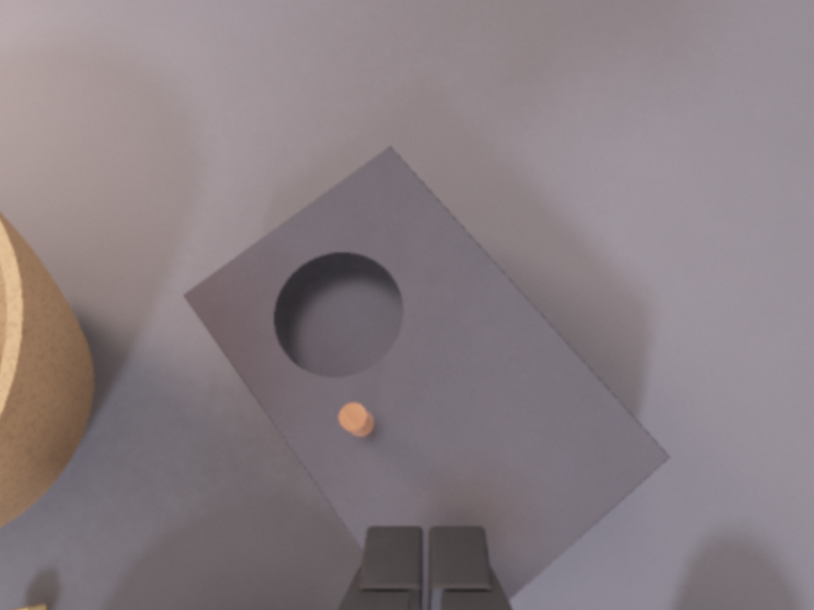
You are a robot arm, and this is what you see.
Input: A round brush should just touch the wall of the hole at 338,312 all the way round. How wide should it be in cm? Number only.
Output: 4.7
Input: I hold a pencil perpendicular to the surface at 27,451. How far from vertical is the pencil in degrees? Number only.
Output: 77
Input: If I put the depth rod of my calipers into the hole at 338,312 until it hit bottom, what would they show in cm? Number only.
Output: 1.8
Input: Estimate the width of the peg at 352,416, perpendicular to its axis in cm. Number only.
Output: 0.9
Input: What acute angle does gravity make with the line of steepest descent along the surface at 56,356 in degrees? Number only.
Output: 13
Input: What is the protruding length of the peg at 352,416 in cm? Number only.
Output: 1.7
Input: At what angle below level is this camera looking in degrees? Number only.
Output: 72
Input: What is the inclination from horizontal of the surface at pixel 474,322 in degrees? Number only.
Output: 0
